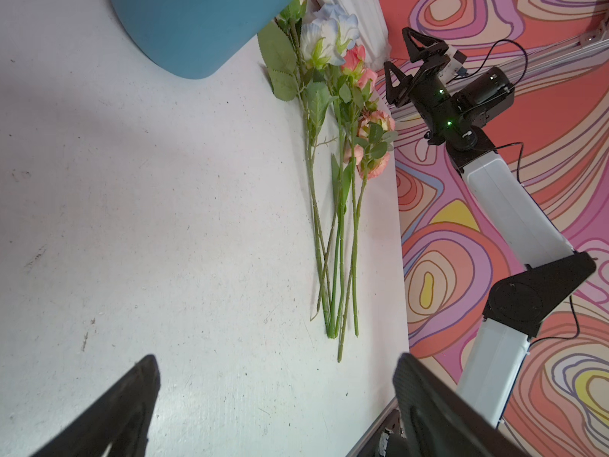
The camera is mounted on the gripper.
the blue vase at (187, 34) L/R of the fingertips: left
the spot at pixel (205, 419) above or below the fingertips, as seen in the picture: below
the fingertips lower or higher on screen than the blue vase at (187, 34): lower
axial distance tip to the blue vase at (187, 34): 16cm
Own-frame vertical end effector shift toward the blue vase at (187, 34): up
